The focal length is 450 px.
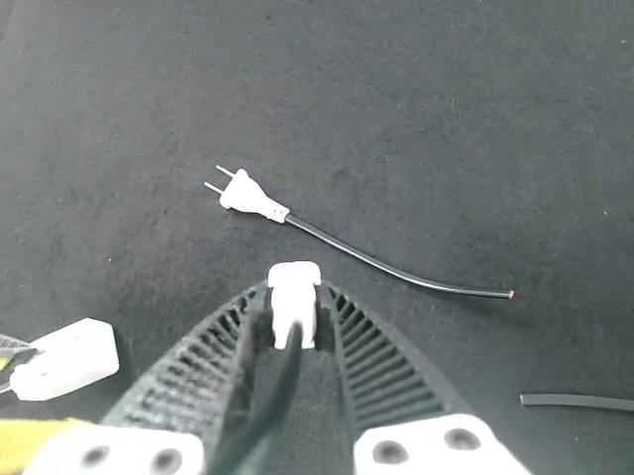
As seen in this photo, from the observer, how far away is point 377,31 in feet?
0.969

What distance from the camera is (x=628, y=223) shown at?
226 millimetres

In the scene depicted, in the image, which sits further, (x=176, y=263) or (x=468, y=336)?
(x=176, y=263)

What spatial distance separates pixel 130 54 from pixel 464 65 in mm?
232

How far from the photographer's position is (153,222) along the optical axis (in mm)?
276

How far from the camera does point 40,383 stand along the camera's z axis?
225 millimetres

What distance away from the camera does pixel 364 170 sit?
0.864 feet

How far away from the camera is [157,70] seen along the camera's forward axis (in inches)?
12.52

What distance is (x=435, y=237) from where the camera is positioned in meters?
0.242

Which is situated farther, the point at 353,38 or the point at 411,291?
the point at 353,38

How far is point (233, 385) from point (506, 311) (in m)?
0.173

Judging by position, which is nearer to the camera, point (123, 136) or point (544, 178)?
point (544, 178)

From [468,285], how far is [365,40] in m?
0.172

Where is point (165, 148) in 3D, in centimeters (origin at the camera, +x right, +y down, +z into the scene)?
(-9.5, -5.4, 29.3)

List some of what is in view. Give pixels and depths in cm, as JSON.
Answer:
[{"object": "loose two-prong plug", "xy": [249, 193], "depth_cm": 26.4}, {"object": "white two-prong plug", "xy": [294, 310], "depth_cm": 12.4}]

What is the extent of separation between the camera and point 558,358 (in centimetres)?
21.1

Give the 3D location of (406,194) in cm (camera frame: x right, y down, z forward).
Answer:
(5.4, -2.1, 25.3)

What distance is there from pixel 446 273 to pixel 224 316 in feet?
0.502
